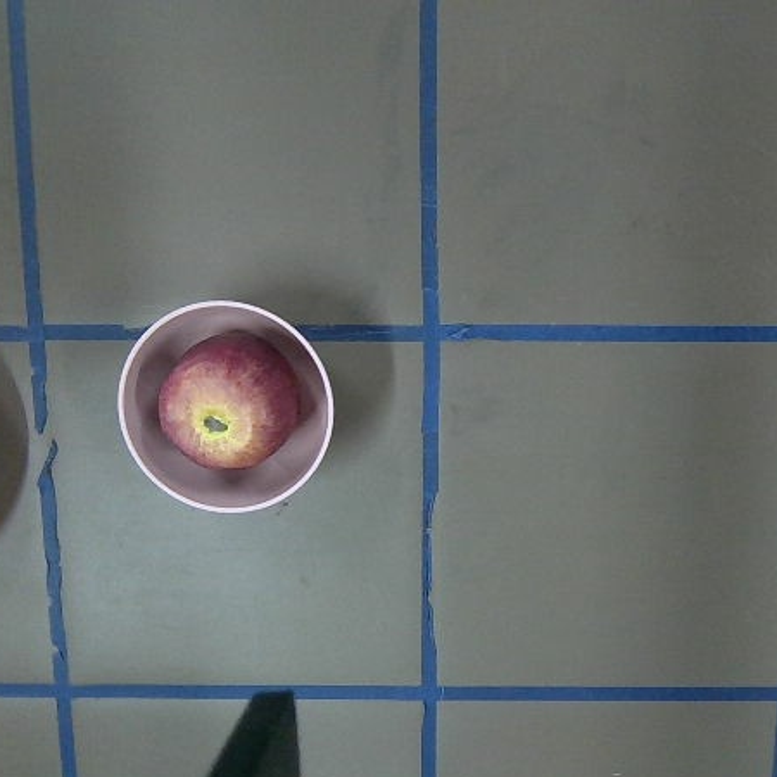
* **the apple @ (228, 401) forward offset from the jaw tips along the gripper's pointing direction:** 287 mm
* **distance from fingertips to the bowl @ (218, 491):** 355 mm
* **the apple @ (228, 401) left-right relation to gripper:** left
